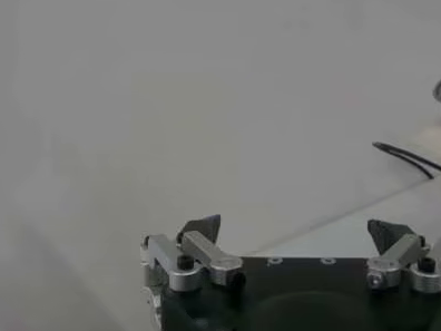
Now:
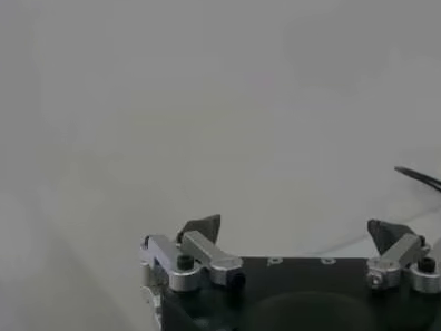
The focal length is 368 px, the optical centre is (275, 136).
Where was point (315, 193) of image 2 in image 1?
[292, 171]
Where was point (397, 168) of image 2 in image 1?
[374, 144]
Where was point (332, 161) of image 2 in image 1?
[308, 138]
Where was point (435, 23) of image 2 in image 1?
out of view
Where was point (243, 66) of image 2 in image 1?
[214, 39]
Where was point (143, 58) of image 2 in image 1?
[108, 31]
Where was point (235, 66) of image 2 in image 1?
[206, 39]
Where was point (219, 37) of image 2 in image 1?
[189, 9]
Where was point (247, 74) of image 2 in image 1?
[219, 48]
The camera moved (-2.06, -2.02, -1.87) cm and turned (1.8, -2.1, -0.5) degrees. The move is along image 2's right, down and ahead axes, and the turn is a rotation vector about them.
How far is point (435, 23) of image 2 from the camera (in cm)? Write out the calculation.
Same point in image 1: out of view, so can't triangulate
Depth by eye ≈ 64.1 cm
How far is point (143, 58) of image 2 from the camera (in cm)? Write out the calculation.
Same point in image 1: (108, 31)
Lens distortion: small
With the camera's turn undone = (108, 31) rotated by (-1.8, 2.1, 0.5) degrees = (126, 44)
Shift in x = 126 - 143 = -17 px
Pixels from centre = 126 - 275 = -149 px
Depth = (focal length · move right - pixels from centre · move ahead) / shift = (368 · (-2.06) - (-149) · (-1.87)) / (-17) = (-758.08 - 278.63) / (-17) = -1036.71 / (-17) = 61.0 cm
